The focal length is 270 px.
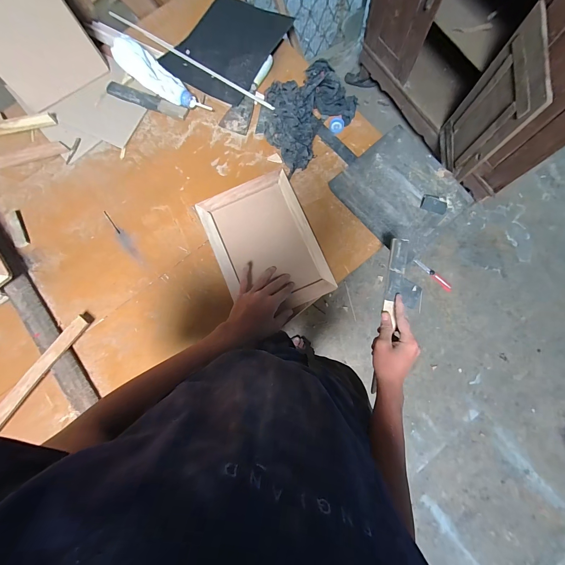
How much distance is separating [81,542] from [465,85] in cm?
171.4

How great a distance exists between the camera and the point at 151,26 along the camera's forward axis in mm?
700

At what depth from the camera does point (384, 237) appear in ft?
1.930

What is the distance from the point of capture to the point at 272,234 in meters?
0.597

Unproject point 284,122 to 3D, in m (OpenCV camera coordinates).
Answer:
(0.004, -0.333, 0.568)

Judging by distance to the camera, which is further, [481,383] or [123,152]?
[481,383]

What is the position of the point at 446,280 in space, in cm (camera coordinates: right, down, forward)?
(81.6, -1.0, 135.1)

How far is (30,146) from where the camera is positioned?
0.647 meters

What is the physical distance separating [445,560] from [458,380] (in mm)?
733

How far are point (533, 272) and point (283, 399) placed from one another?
1.596 meters

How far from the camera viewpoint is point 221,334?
44.9 centimetres

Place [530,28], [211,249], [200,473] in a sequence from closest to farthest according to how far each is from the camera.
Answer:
[200,473] → [211,249] → [530,28]

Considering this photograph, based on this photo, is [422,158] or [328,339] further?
[328,339]

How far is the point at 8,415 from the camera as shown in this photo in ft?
1.752

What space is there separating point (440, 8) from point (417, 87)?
0.886 feet

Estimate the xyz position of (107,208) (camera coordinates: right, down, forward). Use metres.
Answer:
(-0.395, -0.168, 0.616)

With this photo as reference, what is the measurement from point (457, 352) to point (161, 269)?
4.415 ft

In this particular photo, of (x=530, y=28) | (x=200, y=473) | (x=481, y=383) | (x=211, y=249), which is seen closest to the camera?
(x=200, y=473)

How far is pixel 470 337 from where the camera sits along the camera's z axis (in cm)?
130.5

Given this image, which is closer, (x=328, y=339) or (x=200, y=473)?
(x=200, y=473)

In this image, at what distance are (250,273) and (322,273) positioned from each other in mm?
152

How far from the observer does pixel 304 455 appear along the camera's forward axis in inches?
9.05

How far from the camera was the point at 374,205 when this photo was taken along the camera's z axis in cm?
59.4
